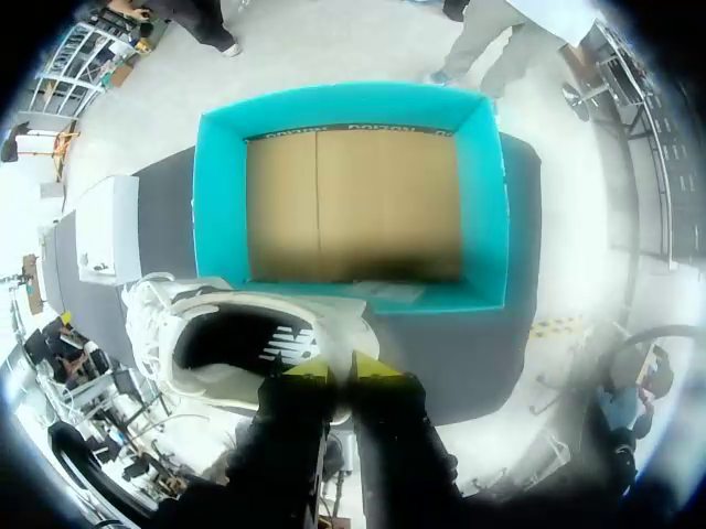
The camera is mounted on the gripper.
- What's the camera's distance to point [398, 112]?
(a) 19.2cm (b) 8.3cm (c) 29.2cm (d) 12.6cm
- c
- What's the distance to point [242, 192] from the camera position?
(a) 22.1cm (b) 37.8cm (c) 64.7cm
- b
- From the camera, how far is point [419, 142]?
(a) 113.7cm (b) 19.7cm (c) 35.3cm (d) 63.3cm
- c
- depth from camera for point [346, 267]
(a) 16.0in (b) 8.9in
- a
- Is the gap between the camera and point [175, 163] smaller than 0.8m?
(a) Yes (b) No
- a
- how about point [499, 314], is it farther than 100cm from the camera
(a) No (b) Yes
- a
